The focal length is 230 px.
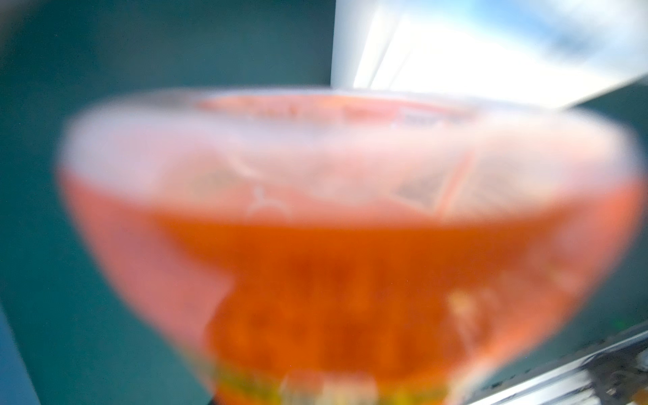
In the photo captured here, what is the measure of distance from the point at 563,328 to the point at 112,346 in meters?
0.67

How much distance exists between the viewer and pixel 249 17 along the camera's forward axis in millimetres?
318

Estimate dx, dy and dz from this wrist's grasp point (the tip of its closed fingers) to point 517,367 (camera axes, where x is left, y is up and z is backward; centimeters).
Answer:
(-30.5, -17.4, -25.4)

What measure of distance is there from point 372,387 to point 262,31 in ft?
1.60

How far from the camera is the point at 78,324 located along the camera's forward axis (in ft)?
1.04

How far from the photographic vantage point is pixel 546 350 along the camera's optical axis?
35.1 cm

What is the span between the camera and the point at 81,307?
315mm

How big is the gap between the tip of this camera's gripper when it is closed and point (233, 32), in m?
0.38

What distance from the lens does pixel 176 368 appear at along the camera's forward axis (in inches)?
12.71

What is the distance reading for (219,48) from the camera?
31.7 centimetres

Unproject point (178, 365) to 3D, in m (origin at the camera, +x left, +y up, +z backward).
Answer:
(0.203, -0.204, -0.323)

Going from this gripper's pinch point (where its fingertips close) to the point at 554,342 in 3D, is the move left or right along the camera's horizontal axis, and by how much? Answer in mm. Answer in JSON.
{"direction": "right", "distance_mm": 364}

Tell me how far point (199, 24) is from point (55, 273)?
37.9cm

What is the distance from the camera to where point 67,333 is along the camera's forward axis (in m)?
0.32

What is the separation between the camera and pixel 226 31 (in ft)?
1.04

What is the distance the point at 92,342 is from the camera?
0.32 metres

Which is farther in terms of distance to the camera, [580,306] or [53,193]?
[580,306]

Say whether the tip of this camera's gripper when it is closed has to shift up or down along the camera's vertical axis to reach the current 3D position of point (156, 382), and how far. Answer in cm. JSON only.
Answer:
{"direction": "down", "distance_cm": 17.7}

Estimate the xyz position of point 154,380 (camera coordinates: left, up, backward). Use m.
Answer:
(0.238, -0.225, -0.322)

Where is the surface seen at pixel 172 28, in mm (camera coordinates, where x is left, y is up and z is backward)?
(205, 239, -314)

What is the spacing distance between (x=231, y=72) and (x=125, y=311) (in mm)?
347

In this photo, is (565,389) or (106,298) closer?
(106,298)

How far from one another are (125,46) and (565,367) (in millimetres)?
785

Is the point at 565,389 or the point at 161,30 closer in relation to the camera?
the point at 161,30

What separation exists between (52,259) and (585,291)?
2.565 ft
